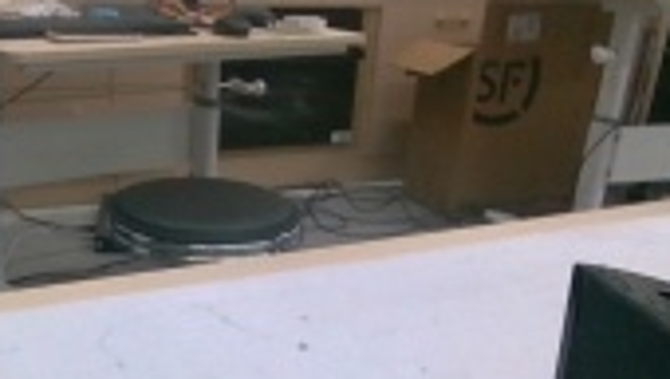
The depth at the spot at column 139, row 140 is 2.12 m.
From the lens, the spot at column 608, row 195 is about 2.56 m away.
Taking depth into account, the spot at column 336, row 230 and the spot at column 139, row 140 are 0.78 m apart.
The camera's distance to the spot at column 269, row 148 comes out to 3.01 m.
